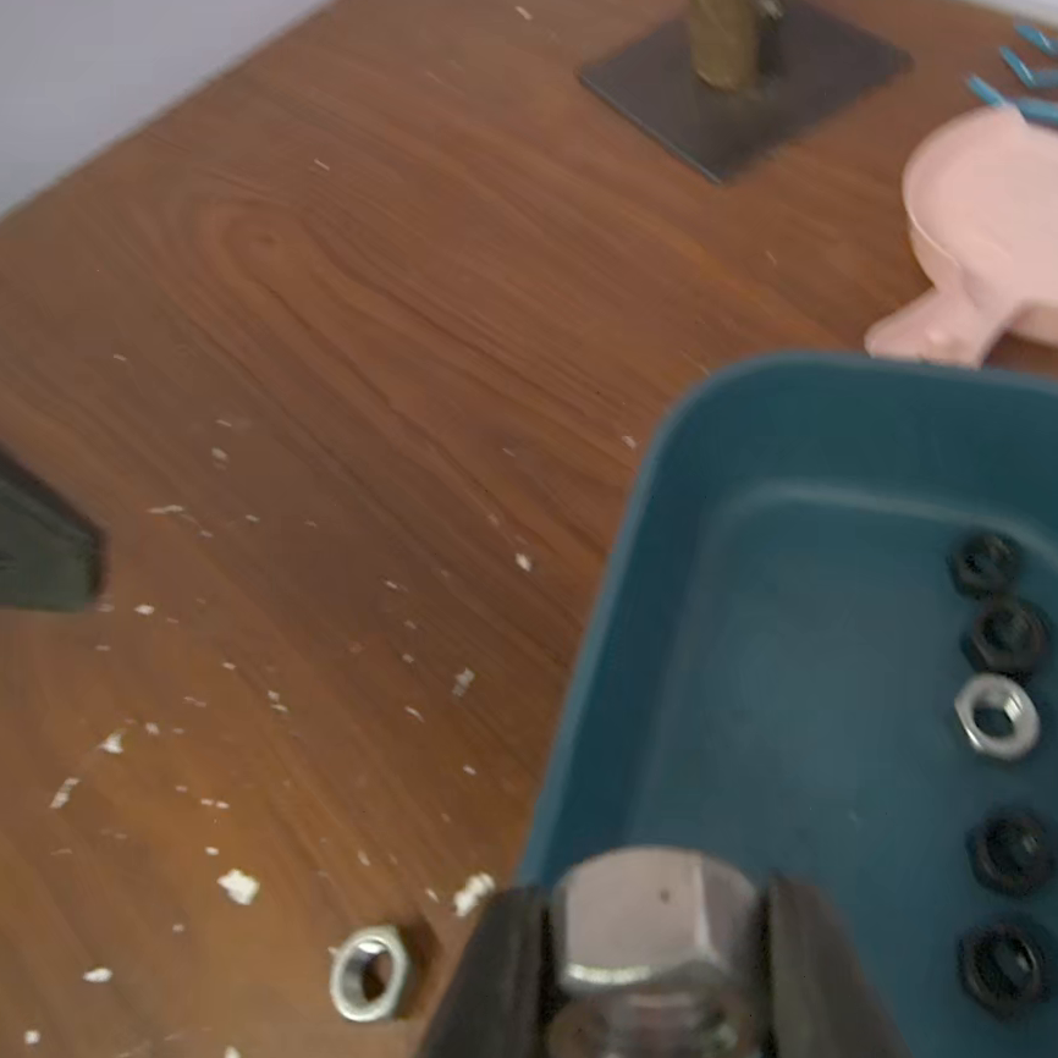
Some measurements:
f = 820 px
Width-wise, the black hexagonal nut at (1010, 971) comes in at 2.6 centimeters.
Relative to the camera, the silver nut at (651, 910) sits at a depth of 8.3 centimeters.
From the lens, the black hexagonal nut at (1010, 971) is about 23.1 centimeters away.
